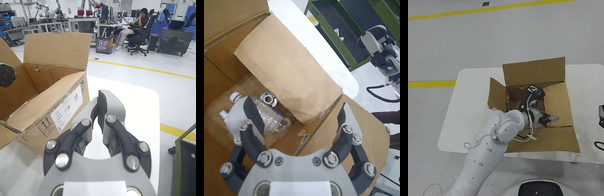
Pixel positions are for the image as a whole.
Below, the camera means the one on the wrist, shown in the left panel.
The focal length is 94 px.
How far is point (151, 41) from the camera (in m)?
2.860
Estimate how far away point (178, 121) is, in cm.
103.6
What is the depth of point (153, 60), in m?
2.434
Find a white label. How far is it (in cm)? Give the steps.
Location: (66, 111)
Edges: (54, 124), (81, 89)
Span in the image = sqrt((81 - 54)**2 + (124 - 89)**2) = 44 px
True span ~ 12.3 cm
Depth = focal length * true span / span in the image = 94 * 12.3 / 44 = 26.3 cm
